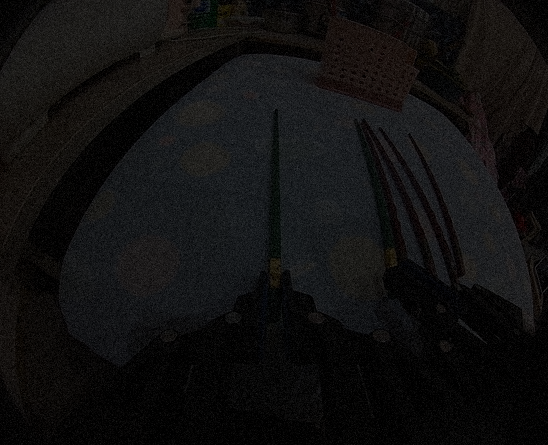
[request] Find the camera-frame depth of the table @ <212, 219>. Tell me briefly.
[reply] It's 14.9 cm away.
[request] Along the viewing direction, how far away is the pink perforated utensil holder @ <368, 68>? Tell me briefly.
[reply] I'd say 27.0 cm.
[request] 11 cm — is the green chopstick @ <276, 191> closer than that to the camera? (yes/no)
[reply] no
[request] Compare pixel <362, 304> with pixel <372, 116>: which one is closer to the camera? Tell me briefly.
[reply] It's pixel <362, 304>.
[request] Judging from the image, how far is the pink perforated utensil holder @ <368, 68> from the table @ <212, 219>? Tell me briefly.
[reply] Just about 36.1 cm.
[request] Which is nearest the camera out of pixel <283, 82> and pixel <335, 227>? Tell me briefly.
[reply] That would be pixel <335, 227>.
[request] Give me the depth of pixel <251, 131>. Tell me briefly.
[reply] Pixel <251, 131> sits about 21.2 cm away.
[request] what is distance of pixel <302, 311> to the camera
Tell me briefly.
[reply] Pixel <302, 311> sits about 8.4 cm away.
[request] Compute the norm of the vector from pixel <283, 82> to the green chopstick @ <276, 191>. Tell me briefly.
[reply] Estimated: 26.3 cm.
